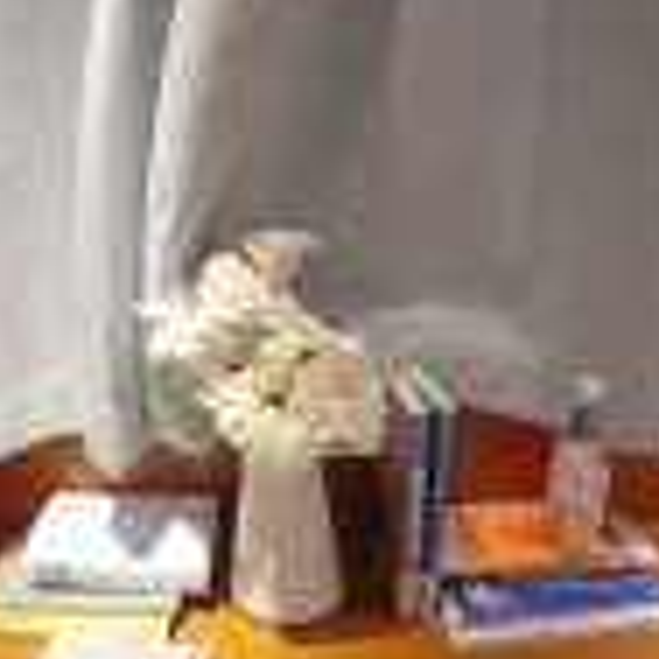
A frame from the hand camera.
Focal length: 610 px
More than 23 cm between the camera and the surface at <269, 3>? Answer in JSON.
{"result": true}
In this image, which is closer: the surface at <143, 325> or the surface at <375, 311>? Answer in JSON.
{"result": "surface at <143, 325>"}
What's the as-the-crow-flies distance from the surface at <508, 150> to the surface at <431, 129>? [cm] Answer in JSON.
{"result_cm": 10.1}
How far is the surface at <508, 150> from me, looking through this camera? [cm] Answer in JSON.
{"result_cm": 70.6}
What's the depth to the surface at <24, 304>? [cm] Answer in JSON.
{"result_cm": 66.3}
